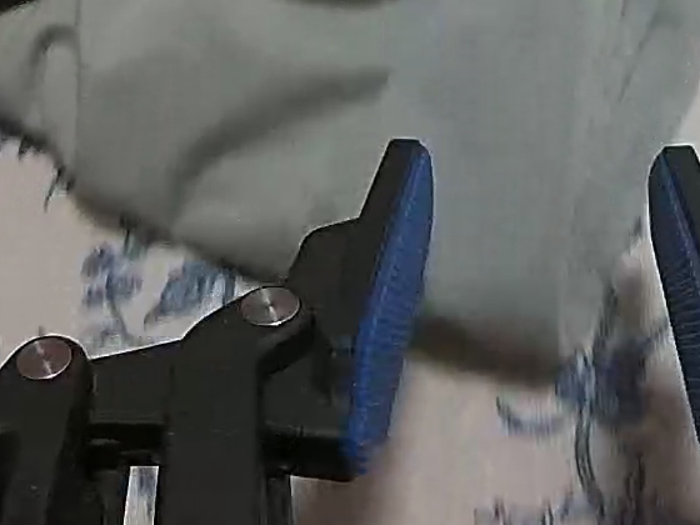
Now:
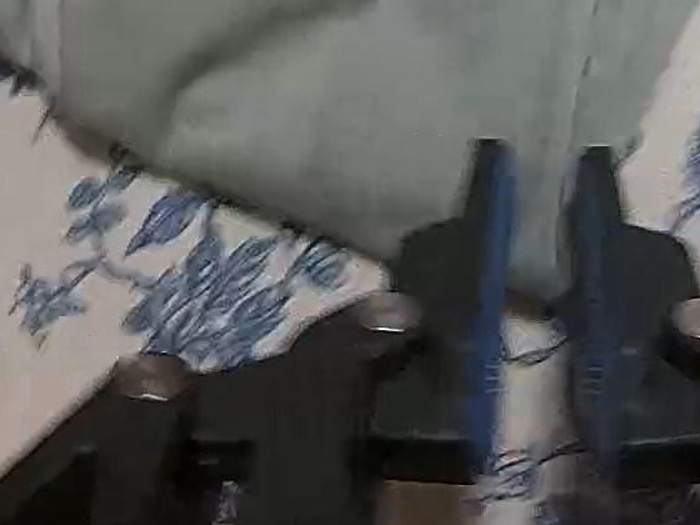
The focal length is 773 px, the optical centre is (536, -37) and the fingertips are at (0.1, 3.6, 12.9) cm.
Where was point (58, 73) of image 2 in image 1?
[72, 148]
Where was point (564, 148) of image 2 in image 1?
[571, 234]
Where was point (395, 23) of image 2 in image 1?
[407, 110]
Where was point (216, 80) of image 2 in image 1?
[231, 161]
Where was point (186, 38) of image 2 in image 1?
[201, 117]
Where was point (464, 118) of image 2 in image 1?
[472, 204]
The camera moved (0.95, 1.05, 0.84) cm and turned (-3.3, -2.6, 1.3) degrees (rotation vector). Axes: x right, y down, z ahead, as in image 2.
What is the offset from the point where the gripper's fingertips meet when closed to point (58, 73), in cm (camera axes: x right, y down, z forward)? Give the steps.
In image 1: (72, 148)
Lens distortion: noticeable, but triangulation still works here
Without the rotation = (72, 148) rotated by (3.3, 2.6, -1.3) degrees = (127, 107)
Shift in x = 127 − 58 = 69 px
Pixels from centre = 127 − 536 = -409 px
Depth = (focal length × move right − pixels from centre × move ahead) / shift = (773 × 0.95 − (-409) × 0.84) / 69 = (734.35 − (-343.56)) / 69 = 1077.91 / 69 = 15.6 cm
Right of the camera ≈ -11.3 cm
Down from the camera ≈ 2.6 cm
Offset = (right, down, depth) − fingertips = (-11.3, 2.6, 15.6) − (0.1, 3.6, 12.9) = (-11.4, -1.0, 2.7) cm
Between the fingers? no
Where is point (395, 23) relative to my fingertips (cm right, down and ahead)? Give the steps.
In image 1: (407, 110)
Lens distortion: small
Without the rotation = (407, 110) rotated by (3.3, 2.6, -1.3) degrees = (447, 66)
Shift in x = 447 − 395 = 52 px
Pixels from centre = 447 − 536 = -89 px
Depth = (focal length × move right − pixels from centre × move ahead) / shift = (773 × 0.95 − (-89) × 0.84) / 52 = (734.35 − (-74.76)) / 52 = 809.11 / 52 = 15.6 cm
Right of the camera = (x − centre x) × depth / focal length = (395 − 536) × 15.6 / 773 = -2.8 cm
Down from the camera = (y − centre y) × depth / focal length = (23 − (-37)) × 15.6 / 773 = 1.2 cm
Offset = (right, down, depth) − fingertips = (-2.8, 1.2, 15.6) − (0.1, 3.6, 12.9) = (-2.9, -2.4, 2.7) cm
Between the fingers? no
